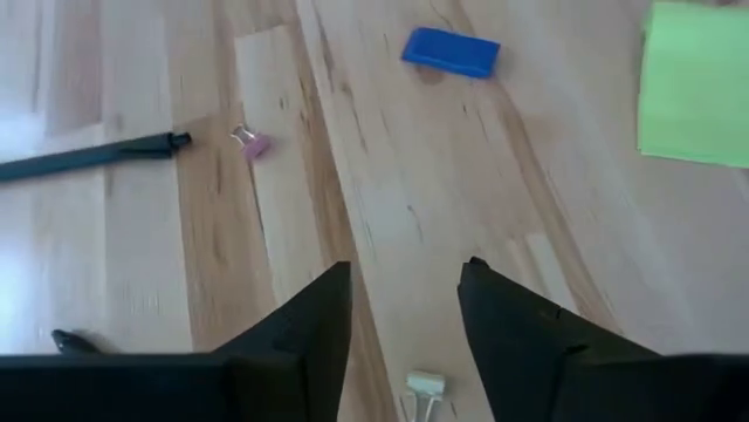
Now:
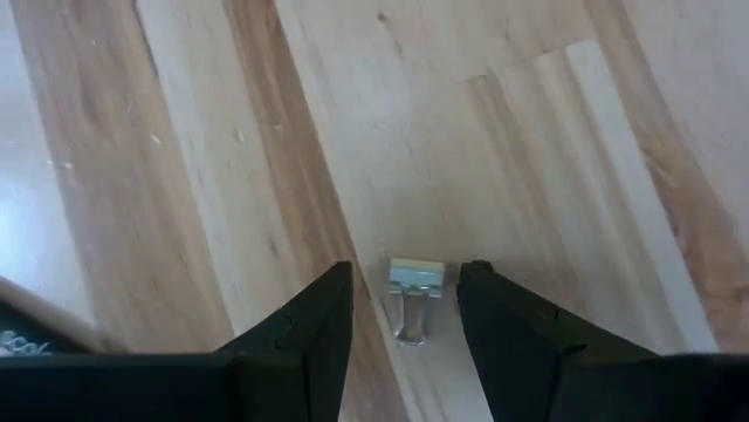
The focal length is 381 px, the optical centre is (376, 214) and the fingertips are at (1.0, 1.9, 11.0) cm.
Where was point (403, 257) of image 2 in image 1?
[417, 369]
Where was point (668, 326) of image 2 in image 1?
out of view
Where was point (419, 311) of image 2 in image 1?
[427, 409]
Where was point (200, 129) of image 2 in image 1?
[287, 268]
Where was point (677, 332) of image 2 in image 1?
out of view
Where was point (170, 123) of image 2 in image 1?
[268, 261]
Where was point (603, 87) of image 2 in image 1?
[550, 263]
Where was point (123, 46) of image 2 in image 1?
[243, 210]
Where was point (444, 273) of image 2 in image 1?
[444, 383]
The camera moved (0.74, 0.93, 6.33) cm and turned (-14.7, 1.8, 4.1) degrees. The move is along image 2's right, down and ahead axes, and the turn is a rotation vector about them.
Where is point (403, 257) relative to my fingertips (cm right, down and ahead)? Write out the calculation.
Same point in image 1: (417, 369)
Lens distortion: small
Without the rotation = (417, 369) rotated by (14.7, -1.8, -4.1) degrees = (409, 261)
Shift in x = 409 - 403 = 6 px, too small to triangulate
Estimated depth ≈ 11.1 cm
Right of the camera = (x - centre x) * depth / focal length = (403 - 376) * 11.1 / 381 = 0.8 cm
Down from the camera = (y - centre y) * depth / focal length = (257 - 214) * 11.1 / 381 = 1.3 cm
From the fingertips = (right, down, depth) - fingertips = (0.8, 1.3, 11.1) - (1.0, 1.9, 11.0) = (-0.2, -0.6, 0.1) cm
Between the fingers? yes
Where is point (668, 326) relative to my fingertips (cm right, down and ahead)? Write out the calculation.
Same point in image 1: out of view, so can't triangulate
Estimated depth ≈ 10.4 cm
Right of the camera = (x - centre x) * depth / focal length = (668 - 376) * 10.4 / 381 = 8.0 cm
Down from the camera = (y - centre y) * depth / focal length = (326 - 214) * 10.4 / 381 = 3.1 cm
From the fingertips = (right, down, depth) - fingertips = (8.0, 3.1, 10.4) - (1.0, 1.9, 11.0) = (7.0, 1.2, -0.6) cm
Between the fingers? no
